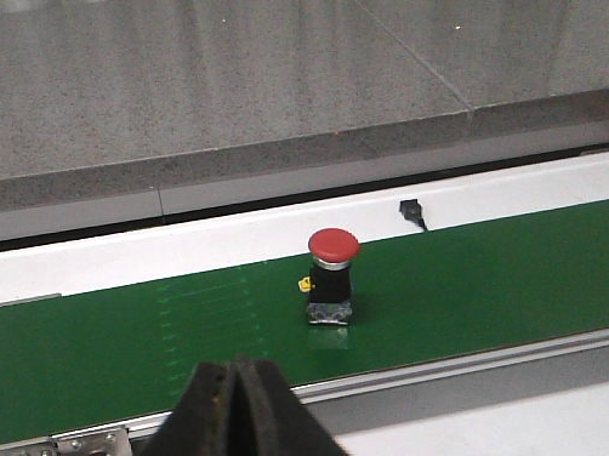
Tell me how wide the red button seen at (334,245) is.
Around 0.038 m.

